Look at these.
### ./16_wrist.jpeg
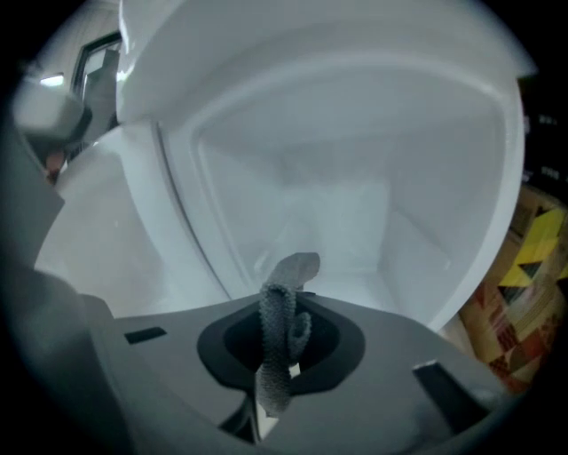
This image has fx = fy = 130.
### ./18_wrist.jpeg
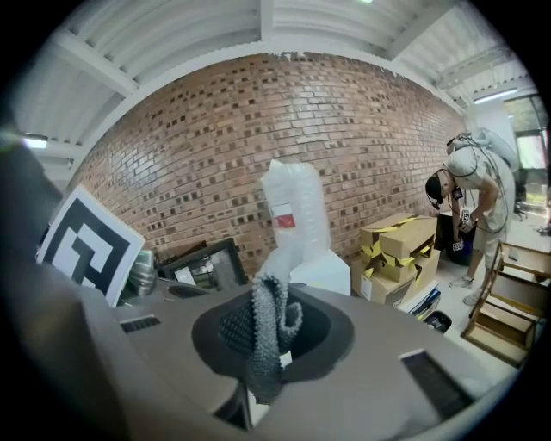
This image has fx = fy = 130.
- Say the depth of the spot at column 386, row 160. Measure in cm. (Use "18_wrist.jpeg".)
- It's roughly 82.7 cm from the lens.
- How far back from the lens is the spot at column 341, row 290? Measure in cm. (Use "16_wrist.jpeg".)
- Close to 27.5 cm.
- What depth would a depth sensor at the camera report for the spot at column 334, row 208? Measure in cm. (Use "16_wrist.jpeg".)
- Depth: 24.3 cm.
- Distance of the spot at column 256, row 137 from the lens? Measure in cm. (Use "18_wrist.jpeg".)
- It's 75.0 cm away.
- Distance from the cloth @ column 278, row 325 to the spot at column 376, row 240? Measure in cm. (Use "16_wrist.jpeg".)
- Estimated: 26.1 cm.
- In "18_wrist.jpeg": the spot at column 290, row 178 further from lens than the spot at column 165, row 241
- no
